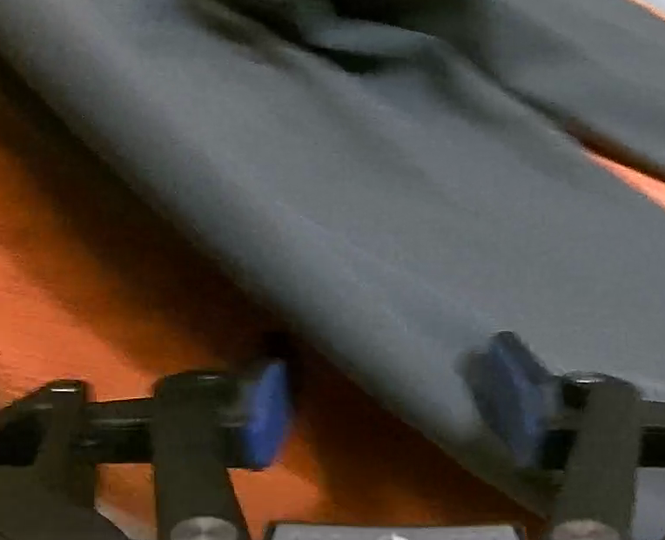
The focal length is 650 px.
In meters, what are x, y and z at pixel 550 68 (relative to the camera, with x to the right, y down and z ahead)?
(0.113, -0.104, 0.313)

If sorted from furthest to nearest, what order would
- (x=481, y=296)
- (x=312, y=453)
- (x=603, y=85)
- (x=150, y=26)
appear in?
(x=603, y=85), (x=150, y=26), (x=481, y=296), (x=312, y=453)

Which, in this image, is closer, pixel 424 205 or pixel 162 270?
pixel 162 270

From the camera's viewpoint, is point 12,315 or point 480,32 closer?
point 12,315

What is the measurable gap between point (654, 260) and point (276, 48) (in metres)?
0.20

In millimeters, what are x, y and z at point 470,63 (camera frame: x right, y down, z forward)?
(68, -102, 306)

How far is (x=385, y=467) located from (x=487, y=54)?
0.704 ft

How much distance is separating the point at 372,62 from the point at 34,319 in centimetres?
19.8

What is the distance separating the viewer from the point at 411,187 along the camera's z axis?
10.23 inches

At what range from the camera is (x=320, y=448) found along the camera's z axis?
180mm

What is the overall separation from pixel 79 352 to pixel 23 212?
56mm

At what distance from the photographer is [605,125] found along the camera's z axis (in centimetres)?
32.0

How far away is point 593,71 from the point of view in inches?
12.64

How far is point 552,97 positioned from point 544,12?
108 mm

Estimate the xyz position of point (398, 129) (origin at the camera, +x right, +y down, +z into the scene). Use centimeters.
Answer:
(2.8, -6.1, 27.9)

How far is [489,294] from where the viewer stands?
235 mm

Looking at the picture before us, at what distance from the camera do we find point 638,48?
0.39 metres

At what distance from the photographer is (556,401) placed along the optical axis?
3.77 inches

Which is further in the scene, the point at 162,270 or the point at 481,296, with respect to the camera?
the point at 481,296

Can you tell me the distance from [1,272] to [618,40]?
0.39 m

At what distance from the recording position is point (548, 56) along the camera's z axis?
312 mm

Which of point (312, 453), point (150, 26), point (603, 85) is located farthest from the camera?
point (603, 85)

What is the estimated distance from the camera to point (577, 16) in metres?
0.39
